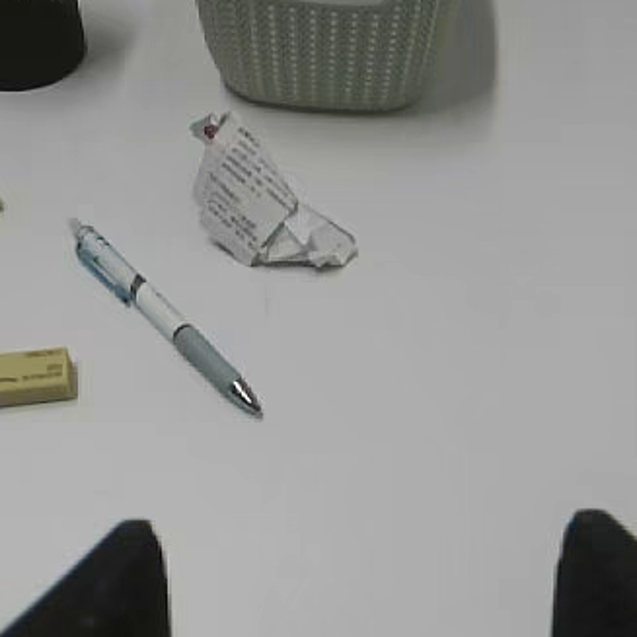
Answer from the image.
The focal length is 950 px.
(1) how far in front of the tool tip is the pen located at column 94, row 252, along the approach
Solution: Close to 13.4 inches.
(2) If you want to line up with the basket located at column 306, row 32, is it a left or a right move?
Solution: Confirmed: left.
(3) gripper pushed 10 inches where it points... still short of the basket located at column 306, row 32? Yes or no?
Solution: yes
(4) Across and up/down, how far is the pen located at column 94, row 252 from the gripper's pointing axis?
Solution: It's 4.8 inches to the left and 2.2 inches down in the gripper's frame.
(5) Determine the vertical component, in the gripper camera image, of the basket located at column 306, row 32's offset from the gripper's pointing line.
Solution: Looks like 1.4 inches up.
